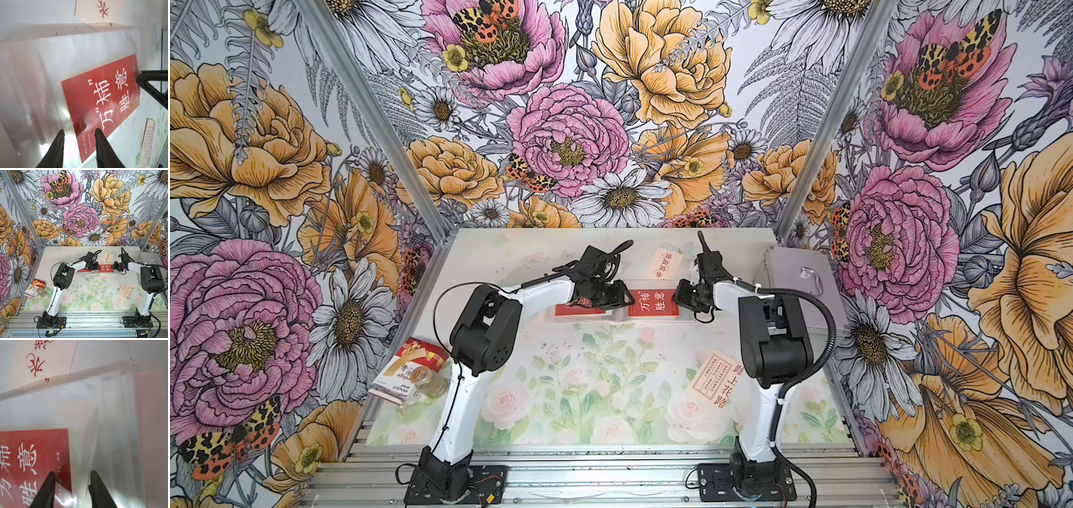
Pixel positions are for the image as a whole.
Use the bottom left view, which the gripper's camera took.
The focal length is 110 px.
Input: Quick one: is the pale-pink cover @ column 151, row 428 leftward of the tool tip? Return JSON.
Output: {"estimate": false}
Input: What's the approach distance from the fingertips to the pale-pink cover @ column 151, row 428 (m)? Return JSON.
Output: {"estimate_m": 0.011}
